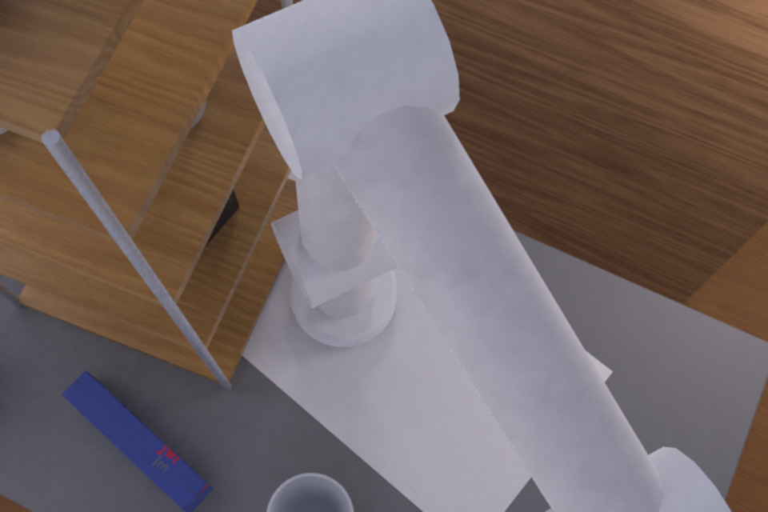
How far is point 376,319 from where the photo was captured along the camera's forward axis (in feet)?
3.479

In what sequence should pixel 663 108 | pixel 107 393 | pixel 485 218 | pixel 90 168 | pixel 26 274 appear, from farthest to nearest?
pixel 663 108
pixel 107 393
pixel 26 274
pixel 90 168
pixel 485 218

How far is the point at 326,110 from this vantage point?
1.678ft

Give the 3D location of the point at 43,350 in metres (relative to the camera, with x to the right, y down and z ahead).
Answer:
(-0.396, 0.109, 1.082)

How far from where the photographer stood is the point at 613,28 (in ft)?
4.050

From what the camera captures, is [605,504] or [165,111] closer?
[605,504]

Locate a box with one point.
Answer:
[138, 442]

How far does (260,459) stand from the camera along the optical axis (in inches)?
40.94

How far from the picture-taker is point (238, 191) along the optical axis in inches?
38.34

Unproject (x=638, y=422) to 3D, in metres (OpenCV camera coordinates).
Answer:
(0.290, 0.189, 1.057)

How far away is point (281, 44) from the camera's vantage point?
0.508 metres

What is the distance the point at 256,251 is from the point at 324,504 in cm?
30.5

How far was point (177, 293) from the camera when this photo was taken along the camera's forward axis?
2.557 ft

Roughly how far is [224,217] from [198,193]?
0.140m

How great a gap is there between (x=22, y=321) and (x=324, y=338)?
361mm

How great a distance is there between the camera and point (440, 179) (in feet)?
1.766

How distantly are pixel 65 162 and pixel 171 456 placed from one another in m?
0.558

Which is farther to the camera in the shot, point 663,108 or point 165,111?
point 663,108
